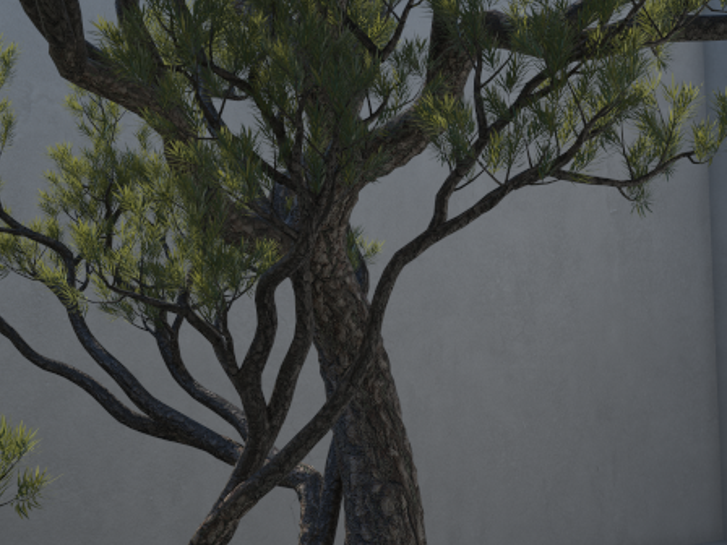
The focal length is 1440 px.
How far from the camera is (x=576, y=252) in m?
6.05

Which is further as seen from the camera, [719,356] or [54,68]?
[719,356]

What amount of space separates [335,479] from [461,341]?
335 cm

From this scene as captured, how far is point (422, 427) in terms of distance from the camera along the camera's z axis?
571cm

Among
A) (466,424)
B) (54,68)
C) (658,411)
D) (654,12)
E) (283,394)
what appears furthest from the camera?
(658,411)

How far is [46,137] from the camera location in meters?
5.10

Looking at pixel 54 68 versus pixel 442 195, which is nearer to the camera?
pixel 442 195

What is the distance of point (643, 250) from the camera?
6.21 m

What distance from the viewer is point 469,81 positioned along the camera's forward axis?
19.2 feet

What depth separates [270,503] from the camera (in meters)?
5.43

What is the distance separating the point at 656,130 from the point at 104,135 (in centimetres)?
148

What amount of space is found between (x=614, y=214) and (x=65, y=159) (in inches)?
145

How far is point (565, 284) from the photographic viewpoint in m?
6.03

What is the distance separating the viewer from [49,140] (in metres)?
5.11

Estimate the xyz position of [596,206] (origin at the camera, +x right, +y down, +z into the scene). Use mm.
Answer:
(999, -282, 6103)

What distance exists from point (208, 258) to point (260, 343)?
142mm

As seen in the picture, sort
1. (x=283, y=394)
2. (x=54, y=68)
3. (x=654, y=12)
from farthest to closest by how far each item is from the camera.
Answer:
(x=54, y=68) > (x=283, y=394) > (x=654, y=12)

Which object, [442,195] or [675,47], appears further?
[675,47]

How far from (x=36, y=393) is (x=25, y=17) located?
1.30 m

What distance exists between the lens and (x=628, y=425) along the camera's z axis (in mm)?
6151

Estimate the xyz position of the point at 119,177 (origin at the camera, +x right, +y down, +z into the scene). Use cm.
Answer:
(-48, -19, 288)

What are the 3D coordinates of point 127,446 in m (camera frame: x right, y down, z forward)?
(-0.84, 0.62, 5.20)

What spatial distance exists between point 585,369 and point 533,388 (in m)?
0.27
